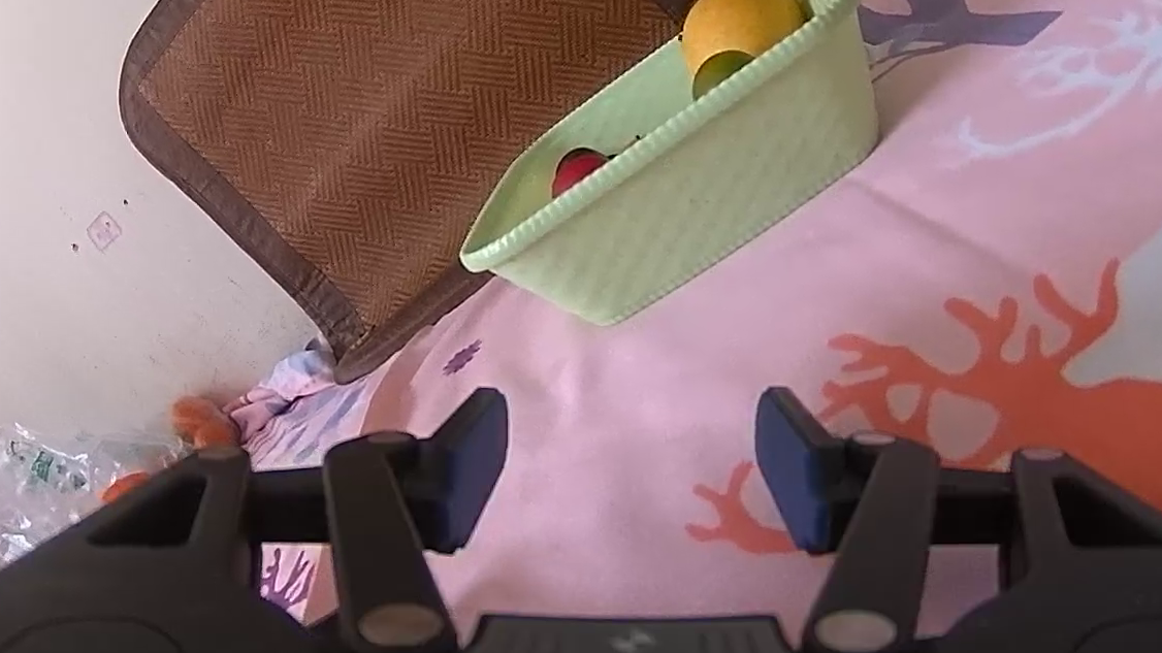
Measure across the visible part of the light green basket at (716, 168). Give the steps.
Real size ≈ 14.6 cm
Edges: (508, 278), (861, 37)
Size in the image = √((861 − 508)² + (278 − 37)²) = 427 px
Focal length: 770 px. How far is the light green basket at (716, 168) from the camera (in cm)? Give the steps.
Distance = focal length × real size / size in the image = 770 × 14.6 / 427 = 26.3 cm
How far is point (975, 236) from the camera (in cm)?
18.5
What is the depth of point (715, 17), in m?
0.33
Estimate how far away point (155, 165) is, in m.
0.53
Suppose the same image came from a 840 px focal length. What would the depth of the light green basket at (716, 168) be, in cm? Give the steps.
Distance = focal length × real size / size in the image = 840 × 14.6 / 427 = 28.7 cm
